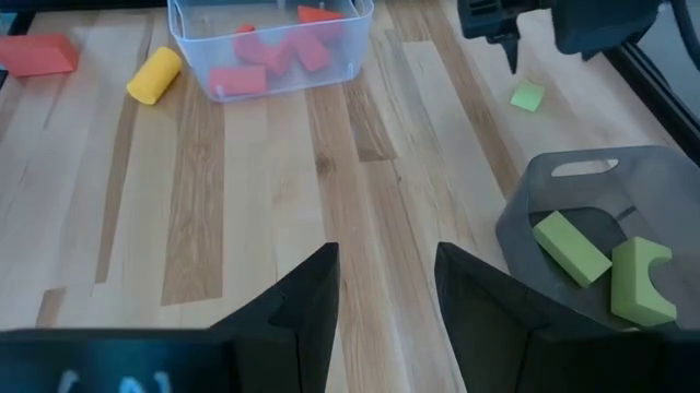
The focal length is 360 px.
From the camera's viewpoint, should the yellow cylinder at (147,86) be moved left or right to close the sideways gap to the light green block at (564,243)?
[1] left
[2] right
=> 2
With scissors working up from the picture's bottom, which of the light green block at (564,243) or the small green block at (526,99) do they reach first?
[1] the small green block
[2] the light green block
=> 2
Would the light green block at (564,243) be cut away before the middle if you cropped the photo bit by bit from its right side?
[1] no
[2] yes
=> 2
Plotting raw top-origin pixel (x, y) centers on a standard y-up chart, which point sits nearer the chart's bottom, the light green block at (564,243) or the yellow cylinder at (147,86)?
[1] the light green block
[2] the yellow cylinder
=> 2
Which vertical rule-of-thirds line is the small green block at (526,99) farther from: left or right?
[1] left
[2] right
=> 1
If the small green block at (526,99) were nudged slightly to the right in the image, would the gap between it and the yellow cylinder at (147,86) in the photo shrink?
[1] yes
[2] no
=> 2
